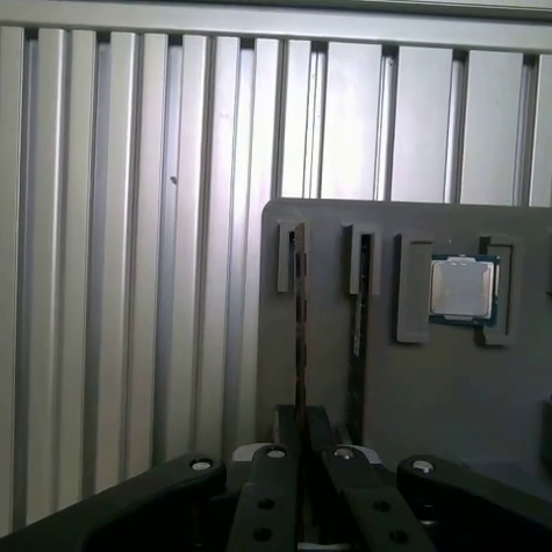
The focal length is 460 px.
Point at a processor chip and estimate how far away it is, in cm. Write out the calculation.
Pixel: (464, 279)
Edges: (462, 323), (464, 256)
Size in pixels = √((464 − 462)² + (323 − 256)²) = 67 px
Physical size ≈ 3.6 cm
Distance from the camera = focal length × physical size / size in pixels = 460 × 3.6 / 67 = 24.7 cm
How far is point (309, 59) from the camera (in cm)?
25.2
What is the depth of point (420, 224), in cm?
24.8
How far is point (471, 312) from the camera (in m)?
0.24
